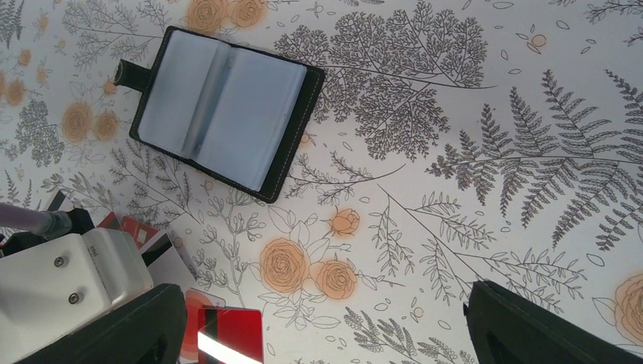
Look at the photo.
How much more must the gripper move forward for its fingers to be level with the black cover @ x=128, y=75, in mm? Approx. 205 mm
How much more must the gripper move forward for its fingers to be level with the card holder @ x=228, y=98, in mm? Approx. 181 mm
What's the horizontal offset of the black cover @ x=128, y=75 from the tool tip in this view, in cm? Left: 16.9 cm
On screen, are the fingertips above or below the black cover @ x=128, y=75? Below
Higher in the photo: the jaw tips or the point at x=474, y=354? The jaw tips
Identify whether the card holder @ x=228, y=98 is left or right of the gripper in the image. Left
